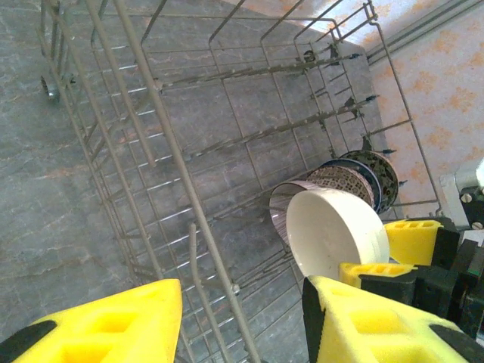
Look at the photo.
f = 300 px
hmm, the dish rack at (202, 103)... left of my hand or right?
[a] left
[b] right
a
The bowl at (335, 228), left of the hand or right of it?
[a] right
[b] left
a
Need depth of the bowl at (335, 228) from the camera.
[a] 10 inches
[b] 18 inches
[c] 6 inches
a
